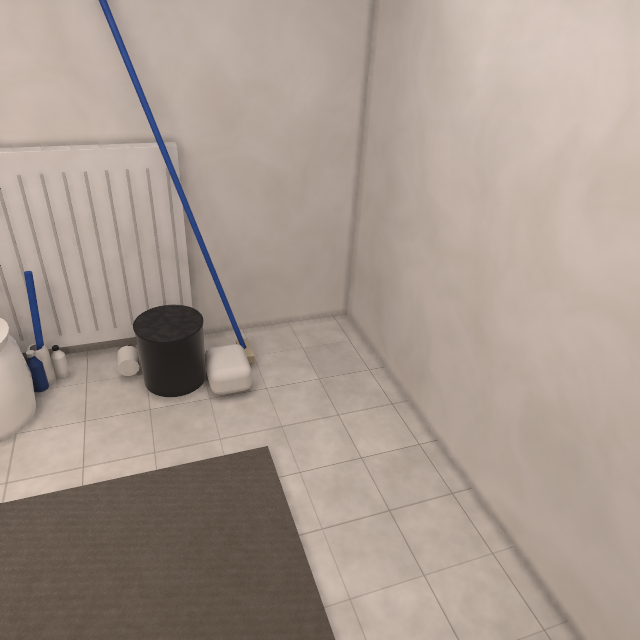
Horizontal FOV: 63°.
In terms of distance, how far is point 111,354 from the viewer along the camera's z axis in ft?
9.804

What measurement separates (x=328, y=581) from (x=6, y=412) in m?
1.593

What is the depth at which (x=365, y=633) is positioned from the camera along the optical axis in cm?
176.2

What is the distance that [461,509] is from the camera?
220.5 cm

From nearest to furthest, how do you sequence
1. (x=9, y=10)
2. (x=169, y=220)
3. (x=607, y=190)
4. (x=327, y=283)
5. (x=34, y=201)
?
(x=607, y=190) < (x=9, y=10) < (x=34, y=201) < (x=169, y=220) < (x=327, y=283)

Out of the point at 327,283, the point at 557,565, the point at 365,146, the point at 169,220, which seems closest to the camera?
the point at 557,565

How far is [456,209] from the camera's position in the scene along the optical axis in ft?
6.967

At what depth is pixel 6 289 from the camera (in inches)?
102.02

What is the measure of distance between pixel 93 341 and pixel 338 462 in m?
1.527

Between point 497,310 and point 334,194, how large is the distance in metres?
1.373

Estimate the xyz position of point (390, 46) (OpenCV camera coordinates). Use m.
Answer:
(0.329, -1.278, 2.448)

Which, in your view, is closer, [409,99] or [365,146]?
[409,99]

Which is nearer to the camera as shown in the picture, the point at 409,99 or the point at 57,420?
the point at 409,99

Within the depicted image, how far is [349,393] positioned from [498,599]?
3.952ft

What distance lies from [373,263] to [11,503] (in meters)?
2.060

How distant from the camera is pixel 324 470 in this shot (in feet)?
7.701

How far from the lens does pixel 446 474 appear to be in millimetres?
2362

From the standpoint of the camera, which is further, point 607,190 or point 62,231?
point 62,231

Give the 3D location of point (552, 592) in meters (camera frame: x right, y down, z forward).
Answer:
(0.837, 0.981, 1.886)

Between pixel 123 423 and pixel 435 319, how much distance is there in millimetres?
1568

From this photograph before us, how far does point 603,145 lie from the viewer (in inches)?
56.13

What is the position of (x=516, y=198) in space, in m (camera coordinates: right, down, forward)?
(0.668, -0.413, 1.780)

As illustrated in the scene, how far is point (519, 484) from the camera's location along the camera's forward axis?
198.1 centimetres
